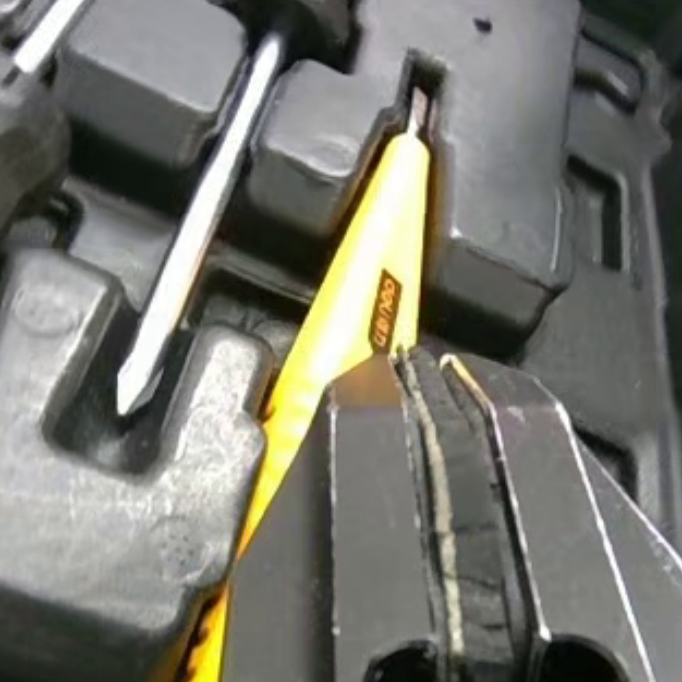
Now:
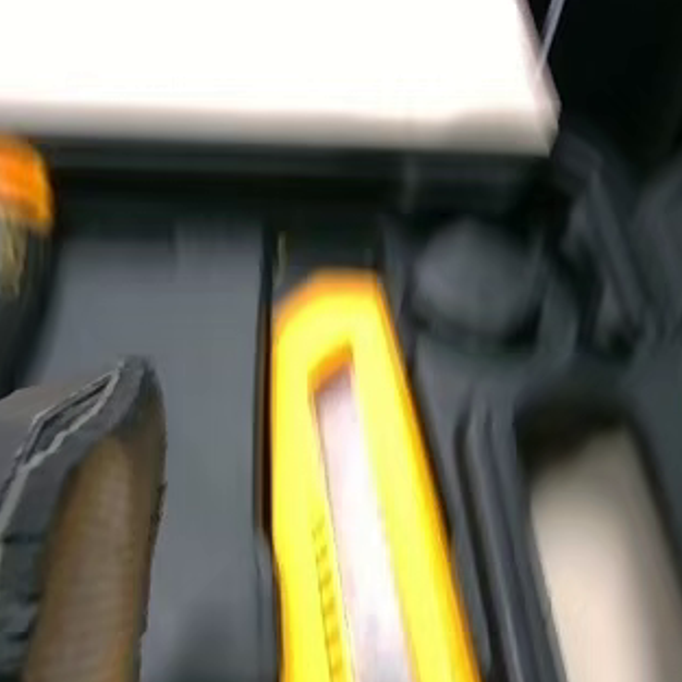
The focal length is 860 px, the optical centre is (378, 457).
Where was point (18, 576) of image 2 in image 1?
on the gripper
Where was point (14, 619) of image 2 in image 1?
on the gripper
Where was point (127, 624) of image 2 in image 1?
on the gripper
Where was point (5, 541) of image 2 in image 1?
on the gripper
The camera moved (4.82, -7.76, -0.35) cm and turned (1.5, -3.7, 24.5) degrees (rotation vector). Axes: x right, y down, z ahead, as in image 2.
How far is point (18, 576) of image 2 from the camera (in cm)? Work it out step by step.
In image 1: it moves with the camera, so can't triangulate
Estimated depth ≈ 5.9 cm
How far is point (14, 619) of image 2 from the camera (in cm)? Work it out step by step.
In image 1: it moves with the camera, so can't triangulate
Estimated depth ≈ 5.7 cm
